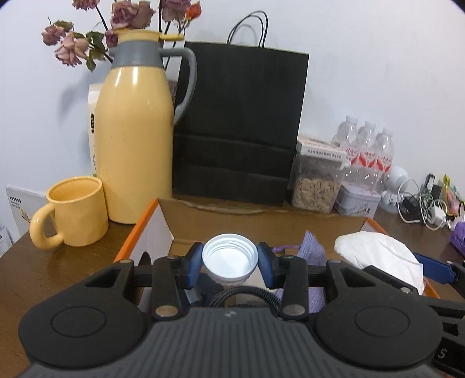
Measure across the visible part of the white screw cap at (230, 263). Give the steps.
Physical size: about 3.4 cm
Edges: (230, 233), (230, 285)
Size in pixels = 285 - 233 = 52 px
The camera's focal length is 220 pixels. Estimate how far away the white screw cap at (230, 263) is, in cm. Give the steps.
Distance = focal length * physical size / size in pixels = 220 * 3.4 / 52 = 14.4 cm
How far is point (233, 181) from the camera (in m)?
0.453
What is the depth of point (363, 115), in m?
0.482
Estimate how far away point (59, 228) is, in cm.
23.8
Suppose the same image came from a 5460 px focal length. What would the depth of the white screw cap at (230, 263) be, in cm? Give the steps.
Distance = focal length * physical size / size in pixels = 5460 * 3.4 / 52 = 357.0 cm
